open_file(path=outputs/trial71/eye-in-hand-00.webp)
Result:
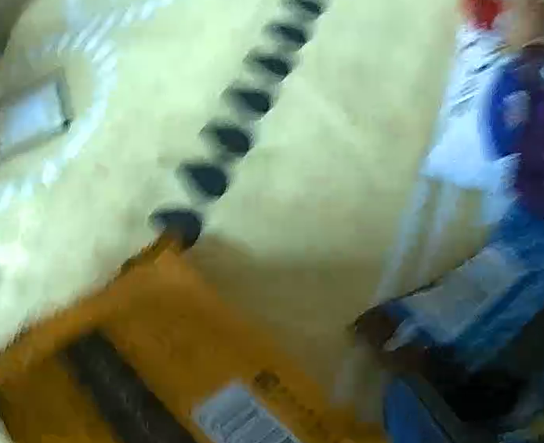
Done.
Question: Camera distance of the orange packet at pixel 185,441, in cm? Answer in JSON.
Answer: {"result_cm": 9.6}

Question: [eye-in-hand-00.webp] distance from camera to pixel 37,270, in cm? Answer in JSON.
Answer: {"result_cm": 15.0}

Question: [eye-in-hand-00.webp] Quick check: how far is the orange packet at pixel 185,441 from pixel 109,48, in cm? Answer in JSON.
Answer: {"result_cm": 16.4}

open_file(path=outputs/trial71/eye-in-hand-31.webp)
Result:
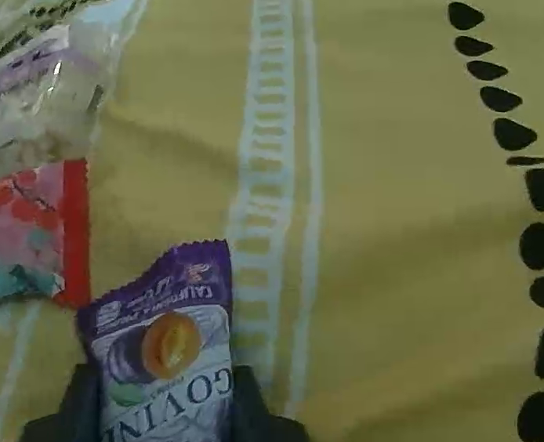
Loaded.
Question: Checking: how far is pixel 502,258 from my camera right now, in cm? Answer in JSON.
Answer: {"result_cm": 13.0}

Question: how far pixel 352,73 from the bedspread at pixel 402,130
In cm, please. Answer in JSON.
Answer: {"result_cm": 3.3}

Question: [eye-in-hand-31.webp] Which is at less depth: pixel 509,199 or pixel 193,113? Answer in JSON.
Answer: {"result": "pixel 509,199"}

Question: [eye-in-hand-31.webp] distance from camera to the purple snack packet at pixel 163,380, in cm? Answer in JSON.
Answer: {"result_cm": 10.4}

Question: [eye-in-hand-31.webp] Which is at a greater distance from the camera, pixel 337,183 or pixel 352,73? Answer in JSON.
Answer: {"result": "pixel 352,73"}

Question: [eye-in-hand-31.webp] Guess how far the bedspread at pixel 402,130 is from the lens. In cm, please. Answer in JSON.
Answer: {"result_cm": 16.1}

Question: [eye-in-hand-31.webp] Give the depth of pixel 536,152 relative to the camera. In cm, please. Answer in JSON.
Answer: {"result_cm": 15.2}

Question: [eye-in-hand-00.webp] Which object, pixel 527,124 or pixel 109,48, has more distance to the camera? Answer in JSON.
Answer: {"result": "pixel 109,48"}

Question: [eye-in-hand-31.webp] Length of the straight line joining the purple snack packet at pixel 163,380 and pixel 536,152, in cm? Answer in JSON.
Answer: {"result_cm": 14.3}

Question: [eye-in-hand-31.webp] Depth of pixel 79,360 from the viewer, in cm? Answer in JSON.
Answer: {"result_cm": 11.8}

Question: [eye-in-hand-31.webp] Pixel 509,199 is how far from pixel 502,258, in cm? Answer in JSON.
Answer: {"result_cm": 2.2}

